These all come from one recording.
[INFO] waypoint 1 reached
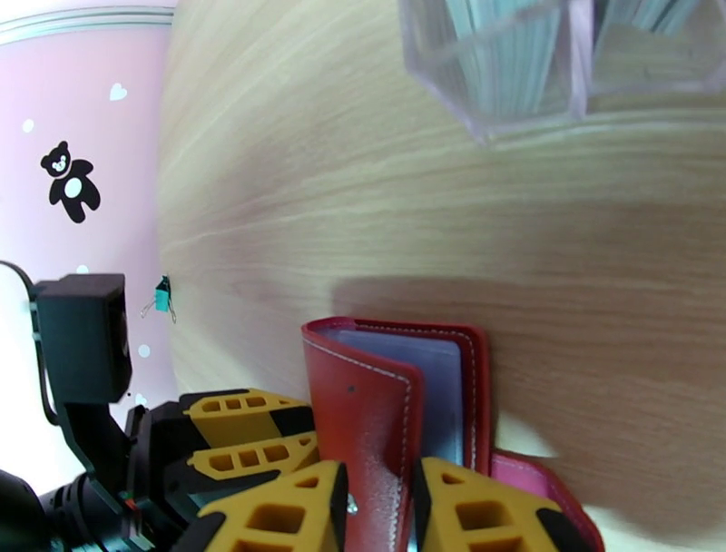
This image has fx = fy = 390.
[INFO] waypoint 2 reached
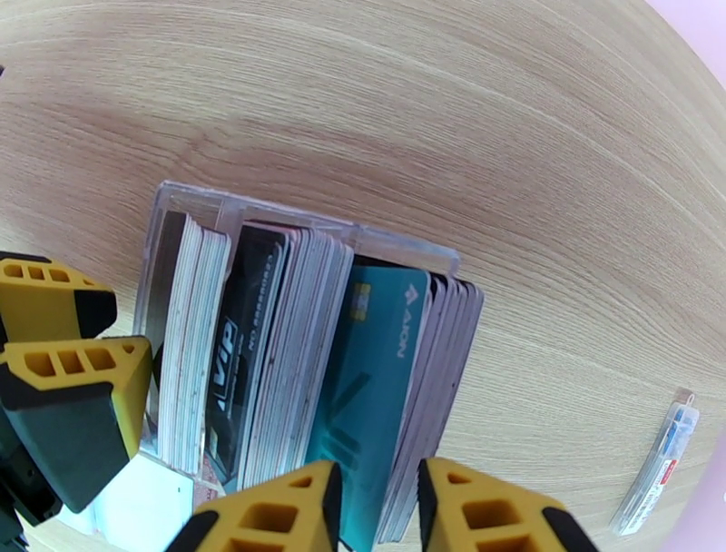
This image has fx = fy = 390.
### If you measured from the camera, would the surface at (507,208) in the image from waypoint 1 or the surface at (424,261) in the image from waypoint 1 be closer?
the surface at (507,208) in the image from waypoint 1

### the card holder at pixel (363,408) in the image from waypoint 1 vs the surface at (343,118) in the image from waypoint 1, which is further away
the surface at (343,118) in the image from waypoint 1

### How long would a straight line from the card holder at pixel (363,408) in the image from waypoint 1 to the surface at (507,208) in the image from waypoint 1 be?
~2.7 inches

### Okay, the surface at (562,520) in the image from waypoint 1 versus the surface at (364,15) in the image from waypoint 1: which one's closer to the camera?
the surface at (562,520) in the image from waypoint 1

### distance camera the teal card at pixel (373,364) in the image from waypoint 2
~3.9 inches

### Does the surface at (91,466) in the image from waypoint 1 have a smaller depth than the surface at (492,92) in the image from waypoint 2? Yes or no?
yes

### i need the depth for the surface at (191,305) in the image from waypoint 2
~4.2 inches

